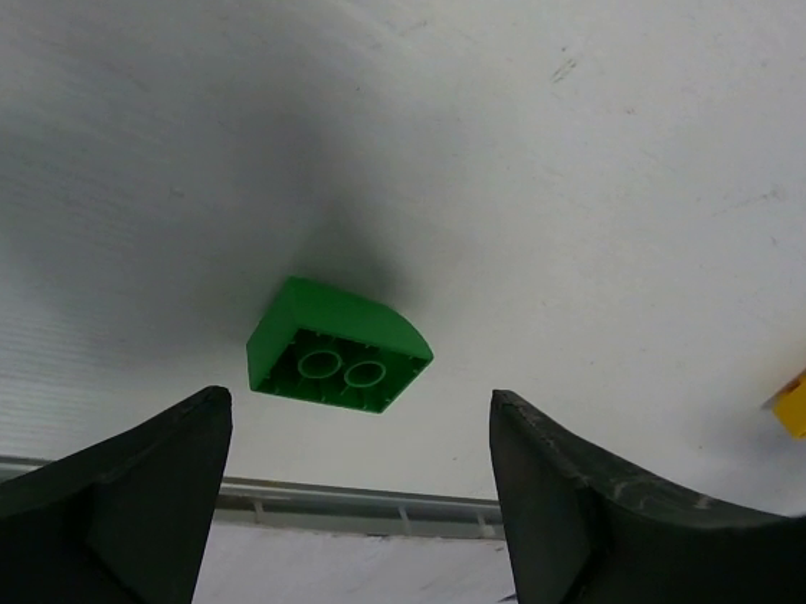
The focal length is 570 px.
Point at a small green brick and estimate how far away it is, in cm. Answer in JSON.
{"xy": [325, 345], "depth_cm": 16.3}
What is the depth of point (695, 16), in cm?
13.3
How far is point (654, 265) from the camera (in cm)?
20.0
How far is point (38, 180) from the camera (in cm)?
12.9
